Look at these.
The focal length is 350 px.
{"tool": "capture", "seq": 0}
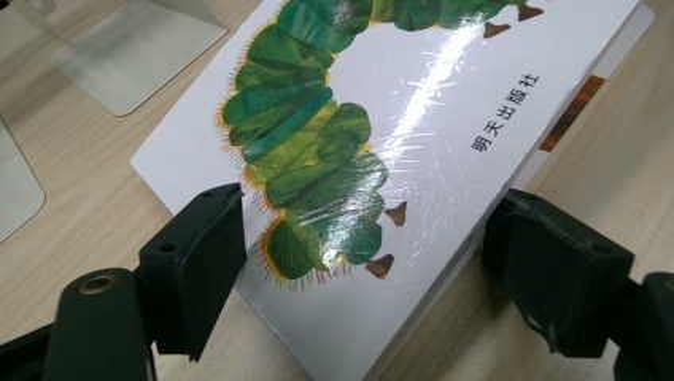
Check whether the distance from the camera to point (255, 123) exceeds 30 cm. No.
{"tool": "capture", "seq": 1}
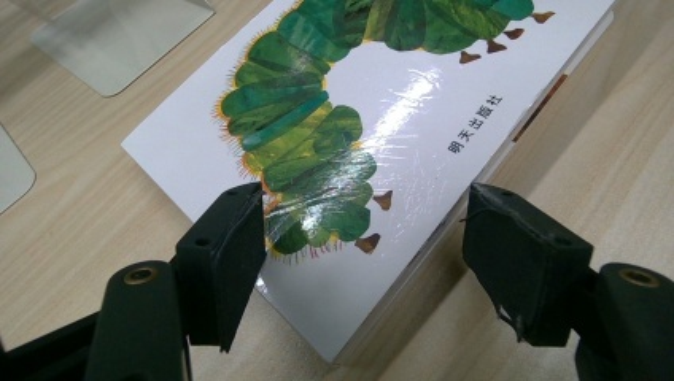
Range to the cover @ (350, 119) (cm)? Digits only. 13.1
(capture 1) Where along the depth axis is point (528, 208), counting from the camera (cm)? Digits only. 7.7
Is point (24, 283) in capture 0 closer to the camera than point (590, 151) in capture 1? No.
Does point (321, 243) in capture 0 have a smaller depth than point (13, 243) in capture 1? Yes.
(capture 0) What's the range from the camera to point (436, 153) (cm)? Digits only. 8.5
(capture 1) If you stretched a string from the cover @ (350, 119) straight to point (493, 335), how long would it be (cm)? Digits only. 8.6
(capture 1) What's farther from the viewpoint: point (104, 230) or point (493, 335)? point (104, 230)
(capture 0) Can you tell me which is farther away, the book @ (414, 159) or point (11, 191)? point (11, 191)
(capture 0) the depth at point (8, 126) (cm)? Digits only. 22.2
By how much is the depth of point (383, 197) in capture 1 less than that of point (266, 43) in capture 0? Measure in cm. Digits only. 3.0
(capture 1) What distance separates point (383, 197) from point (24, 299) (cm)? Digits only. 15.3
